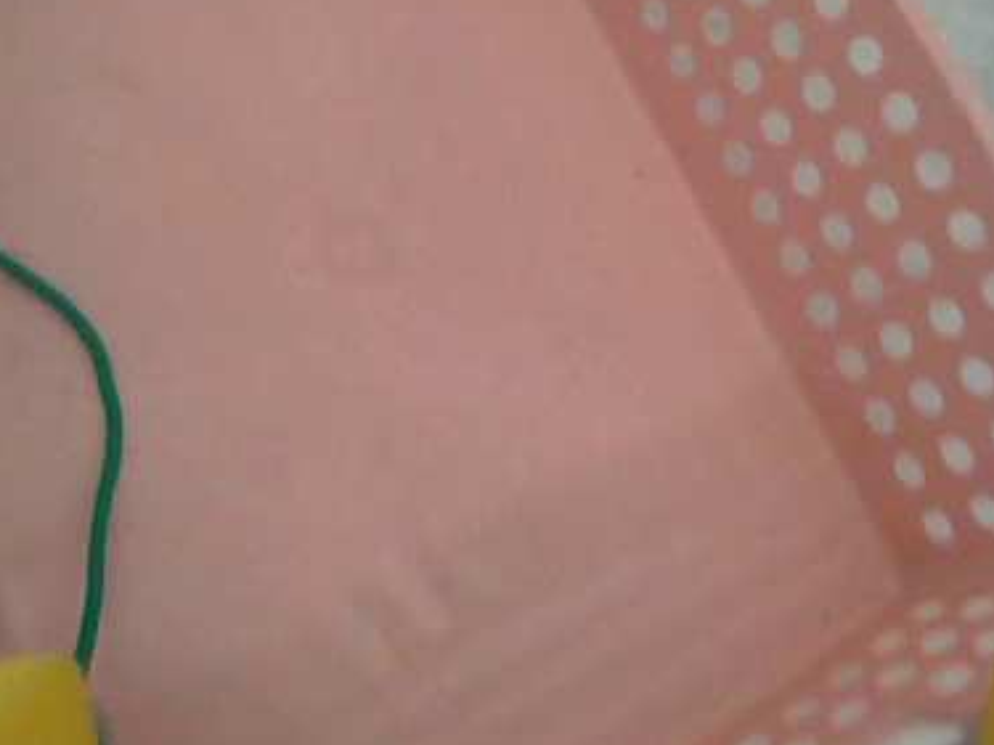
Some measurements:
Tell me whether the pink basket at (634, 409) is left or right of the end effector. right
Tool tip moves 66mm along its heading. Still short of the pink basket afterwards? Yes
